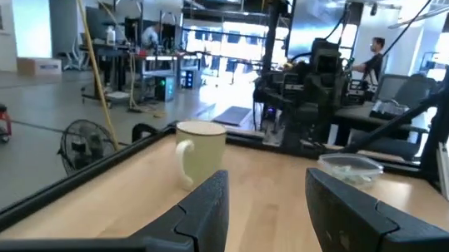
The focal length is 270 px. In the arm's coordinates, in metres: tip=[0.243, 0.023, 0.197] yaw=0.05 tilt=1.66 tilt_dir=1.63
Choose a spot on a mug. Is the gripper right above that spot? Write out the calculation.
Mug: pixel (200, 148)
Spot straight below the gripper: below the picture
Gap right in the picture ~ -0.067 m
Gap up in the picture ~ 0.347 m
Picture right, in the arm's axes = (cos(yaw), sin(yaw)) = (cos(0.05), sin(0.05)) = (0.999, 0.050)
Picture up, in the arm's axes = (-sin(yaw), cos(yaw)) = (-0.050, 0.999)
Move = gap right * picture right + gap up * picture up = -0.067 * (0.999, 0.050) + 0.347 * (-0.050, 0.999) = (-0.084, 0.343) m
New position = tip + move = (0.243, 0.023) + (-0.084, 0.343) = (0.159, 0.366) m
Length of the move = sqrt((-0.084)**2 + 0.343**2) = 0.353 m
Lined up (within 0.02 m)? 0.353 >= 0.02, so no
